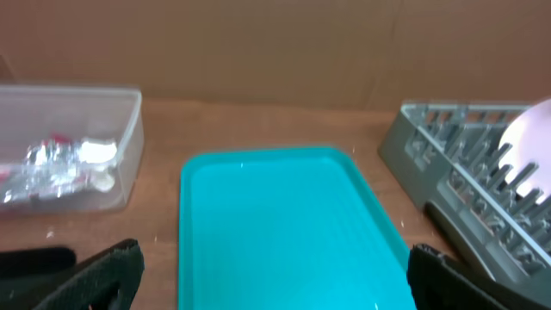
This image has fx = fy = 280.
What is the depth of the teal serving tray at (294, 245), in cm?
39.9
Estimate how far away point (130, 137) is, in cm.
37.1
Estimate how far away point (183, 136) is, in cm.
54.2
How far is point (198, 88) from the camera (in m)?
0.633
